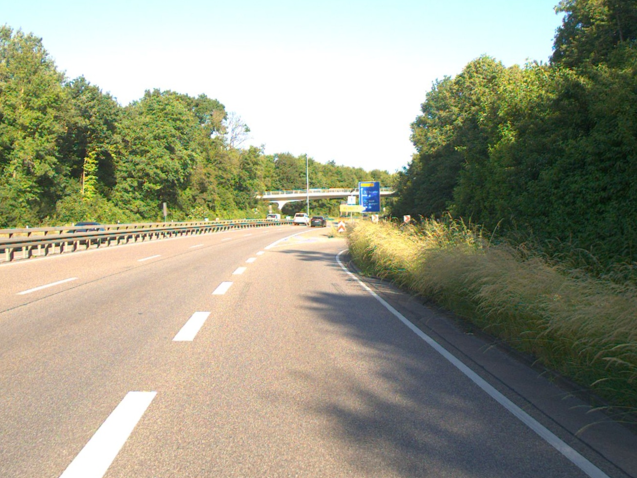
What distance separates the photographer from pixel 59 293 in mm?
15267

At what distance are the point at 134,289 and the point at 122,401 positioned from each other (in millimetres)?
10157

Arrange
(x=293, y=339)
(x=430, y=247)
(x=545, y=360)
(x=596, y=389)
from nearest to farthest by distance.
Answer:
(x=596, y=389) → (x=545, y=360) → (x=293, y=339) → (x=430, y=247)

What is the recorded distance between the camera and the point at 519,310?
346 inches

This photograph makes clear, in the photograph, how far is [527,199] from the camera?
20.6 m

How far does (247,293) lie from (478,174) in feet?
49.4

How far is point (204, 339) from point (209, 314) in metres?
2.46

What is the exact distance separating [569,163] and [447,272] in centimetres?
851

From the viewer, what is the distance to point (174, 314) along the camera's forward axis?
1235 centimetres

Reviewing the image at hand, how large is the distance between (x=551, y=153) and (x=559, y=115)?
1080 mm

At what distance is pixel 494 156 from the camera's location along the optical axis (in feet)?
83.7

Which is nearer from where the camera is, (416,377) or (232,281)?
(416,377)

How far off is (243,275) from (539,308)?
558 inches

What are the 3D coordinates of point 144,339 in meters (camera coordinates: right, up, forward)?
(-2.18, -1.20, 9.85)

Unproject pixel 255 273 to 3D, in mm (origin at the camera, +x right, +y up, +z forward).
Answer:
(-1757, -910, 22043)

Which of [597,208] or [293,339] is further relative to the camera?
[597,208]

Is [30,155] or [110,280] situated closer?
[110,280]

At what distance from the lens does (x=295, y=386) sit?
24.1 feet

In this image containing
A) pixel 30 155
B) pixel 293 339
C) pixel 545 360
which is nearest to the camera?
pixel 545 360

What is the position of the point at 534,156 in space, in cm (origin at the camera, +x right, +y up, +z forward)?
(564, 206, 2093)

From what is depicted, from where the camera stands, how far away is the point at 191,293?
1568 centimetres

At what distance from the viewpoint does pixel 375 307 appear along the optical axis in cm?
1382

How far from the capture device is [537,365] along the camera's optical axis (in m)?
8.58
